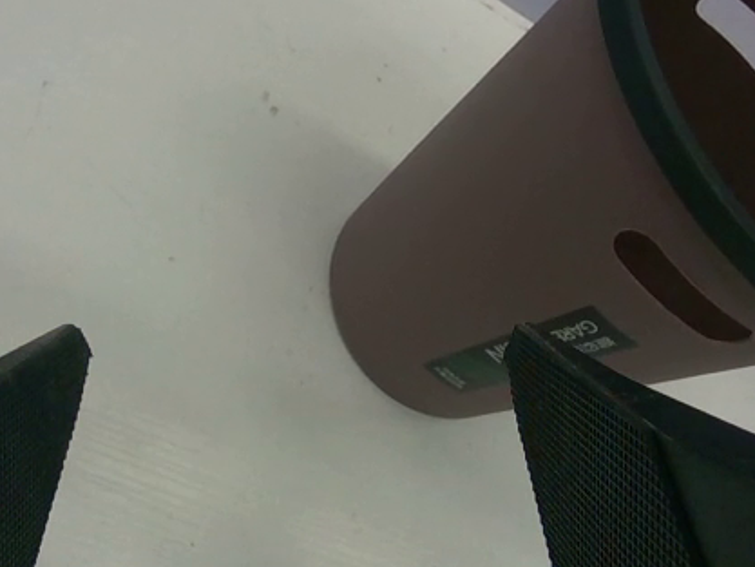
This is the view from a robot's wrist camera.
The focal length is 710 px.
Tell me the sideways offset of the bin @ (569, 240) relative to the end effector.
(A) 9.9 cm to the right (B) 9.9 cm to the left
(A) 9.9 cm to the right
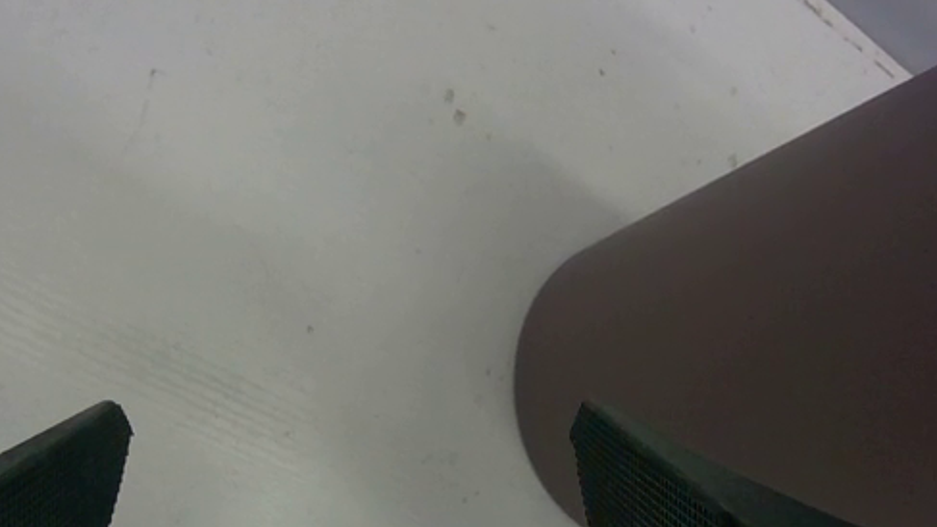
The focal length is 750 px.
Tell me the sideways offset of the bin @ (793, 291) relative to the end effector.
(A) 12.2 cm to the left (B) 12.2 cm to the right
(B) 12.2 cm to the right
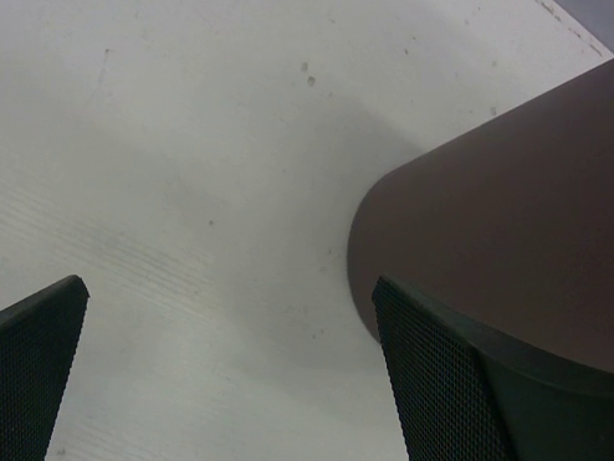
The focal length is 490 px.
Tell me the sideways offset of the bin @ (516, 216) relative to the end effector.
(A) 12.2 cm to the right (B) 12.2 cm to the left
(A) 12.2 cm to the right
